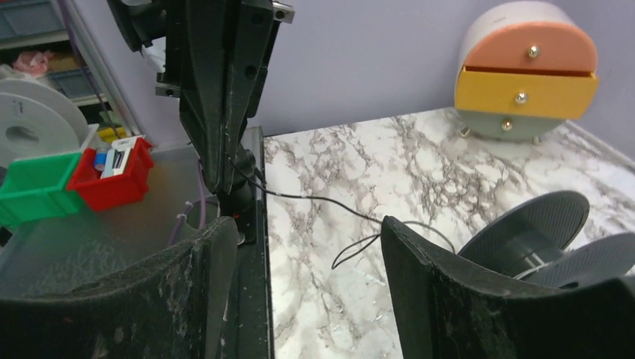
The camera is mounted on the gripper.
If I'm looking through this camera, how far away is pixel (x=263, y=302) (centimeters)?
48.9 centimeters
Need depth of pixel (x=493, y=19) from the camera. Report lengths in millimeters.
634 millimeters
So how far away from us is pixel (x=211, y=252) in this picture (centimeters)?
11.3 centimeters
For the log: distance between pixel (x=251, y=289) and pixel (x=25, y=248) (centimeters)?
47.4 centimeters
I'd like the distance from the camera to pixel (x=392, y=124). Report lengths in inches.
32.3 inches
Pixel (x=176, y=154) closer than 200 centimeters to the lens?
yes
